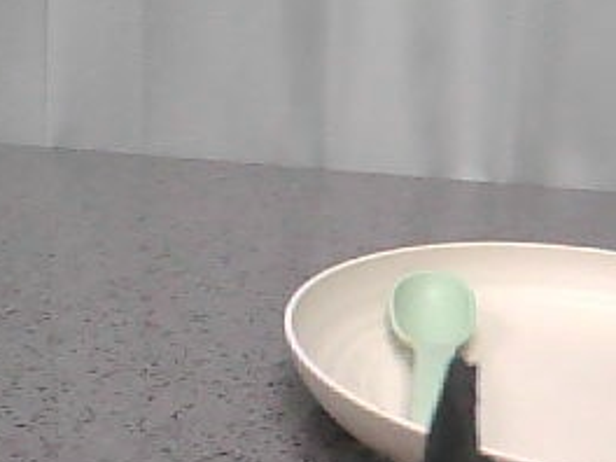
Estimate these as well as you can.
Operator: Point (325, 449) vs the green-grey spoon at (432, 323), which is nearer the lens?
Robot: point (325, 449)
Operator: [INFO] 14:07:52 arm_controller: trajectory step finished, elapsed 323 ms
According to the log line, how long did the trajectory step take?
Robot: The trajectory step took 323 ms.
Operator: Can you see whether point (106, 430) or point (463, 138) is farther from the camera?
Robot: point (463, 138)
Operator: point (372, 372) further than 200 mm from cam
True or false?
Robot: true
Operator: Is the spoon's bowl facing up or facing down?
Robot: Facing up
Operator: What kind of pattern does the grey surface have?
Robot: It is covered in small dark speckles.
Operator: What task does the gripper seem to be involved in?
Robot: Picking up or placing a spoon
